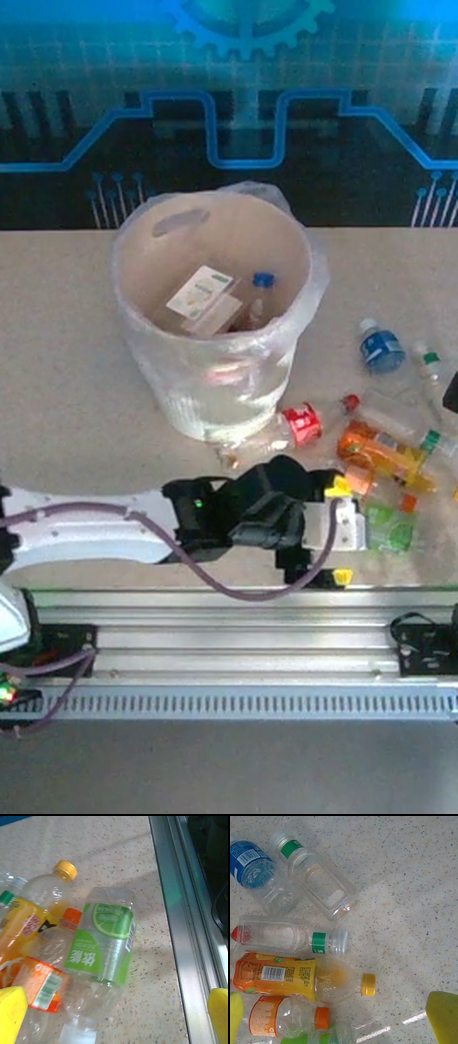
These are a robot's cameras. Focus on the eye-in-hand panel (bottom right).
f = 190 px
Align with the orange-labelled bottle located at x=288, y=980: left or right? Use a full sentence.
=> In this image, the orange-labelled bottle located at x=288, y=980 sits on the gripper's left.
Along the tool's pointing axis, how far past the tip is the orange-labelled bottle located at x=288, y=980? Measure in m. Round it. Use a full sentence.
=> Counting only the direction the gripper points, the orange-labelled bottle located at x=288, y=980 is ahead of the jaw tips by 0.13 m.
